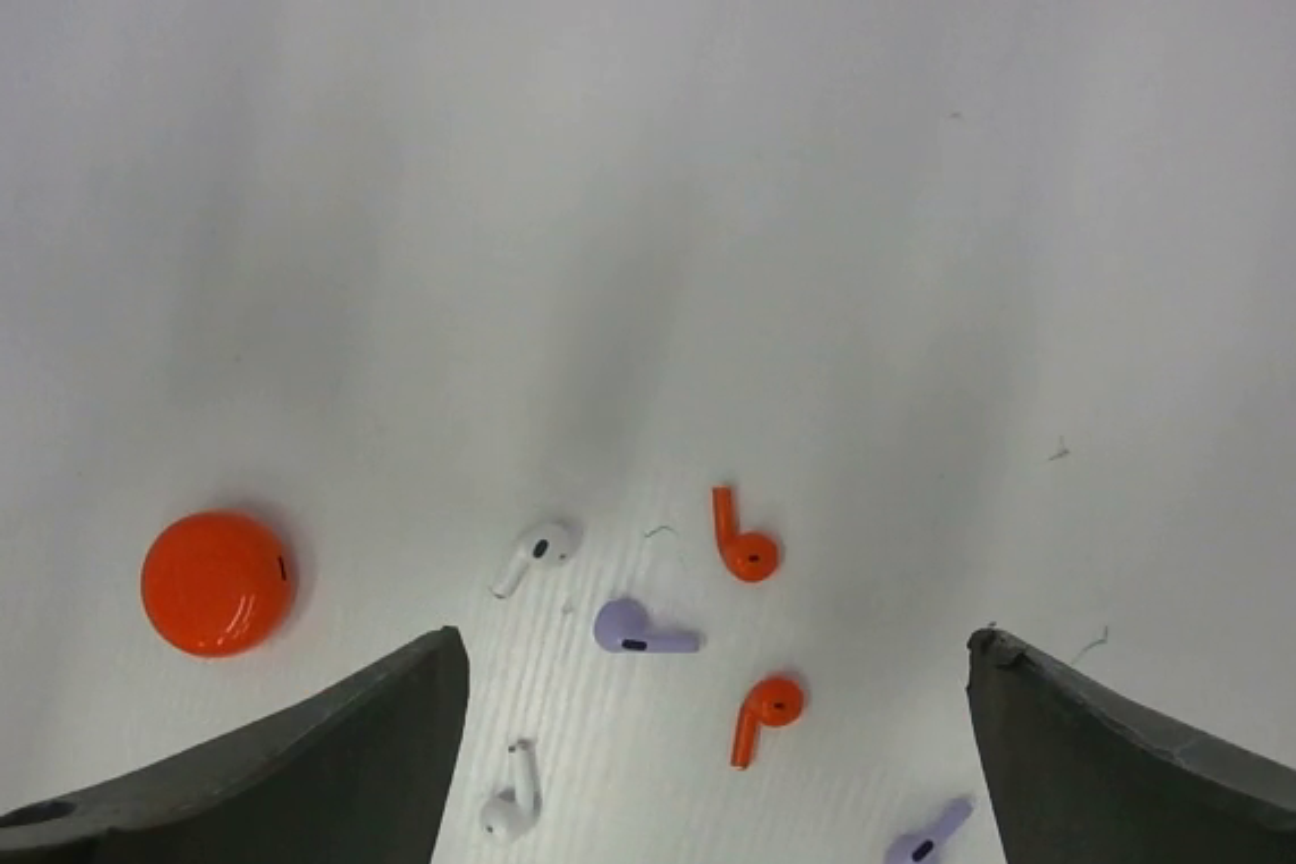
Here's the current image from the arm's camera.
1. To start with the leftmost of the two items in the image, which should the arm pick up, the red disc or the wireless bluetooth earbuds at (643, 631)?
The red disc
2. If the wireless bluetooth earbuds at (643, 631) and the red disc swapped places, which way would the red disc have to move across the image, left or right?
Right
